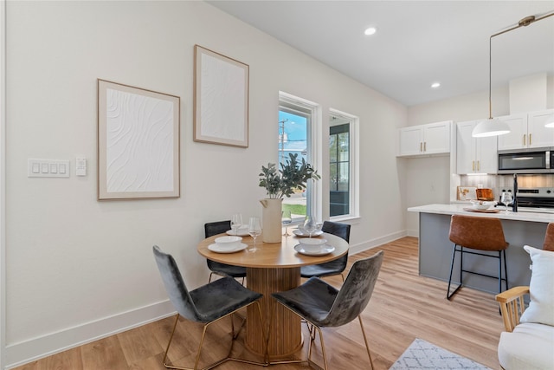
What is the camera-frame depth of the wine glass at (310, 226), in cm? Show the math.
Edges: (309, 215), (309, 237)
Physical span across the view ≈ 17.8 cm
Span in pixels = 237 − 215 = 22 px
Focal length ≈ 250 px
Depth = focal length × physical span / span in pixels = 250 × 17.8 / 22 = 202.3 cm
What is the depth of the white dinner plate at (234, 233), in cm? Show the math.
Edges: (225, 232), (249, 234)
Physical span across the view ≈ 19.9 cm
Span in pixels = √((249 − 225)² + (234 − 232)²) = 24 px
Depth = focal length × physical span / span in pixels = 250 × 19.9 / 24 = 207.3 cm
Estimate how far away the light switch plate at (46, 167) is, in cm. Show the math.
Edges: (27, 168), (69, 168)
Physical span across the view ≈ 29.0 cm
Span in pixels = 69 − 27 = 42 px
Depth = focal length × physical span / span in pixels = 250 × 29.0 / 42 = 172.6 cm
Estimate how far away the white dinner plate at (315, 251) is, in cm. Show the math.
Edges: (294, 249), (334, 251)
Physical span across the view ≈ 25.3 cm
Span in pixels = √((334 − 294)² + (251 − 249)²) = 40 px
Depth = focal length × physical span / span in pixels = 250 × 25.3 / 40 = 158.1 cm
